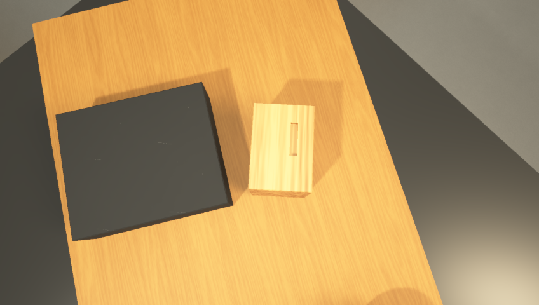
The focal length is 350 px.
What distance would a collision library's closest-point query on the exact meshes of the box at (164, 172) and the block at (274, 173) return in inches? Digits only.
0.8
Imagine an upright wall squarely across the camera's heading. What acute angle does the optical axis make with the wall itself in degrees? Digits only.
11
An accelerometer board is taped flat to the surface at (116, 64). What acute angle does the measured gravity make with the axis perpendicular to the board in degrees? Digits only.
0
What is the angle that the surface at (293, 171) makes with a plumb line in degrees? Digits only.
90
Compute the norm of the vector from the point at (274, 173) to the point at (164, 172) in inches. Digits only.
3.8
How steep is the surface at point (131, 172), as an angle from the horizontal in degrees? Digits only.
0
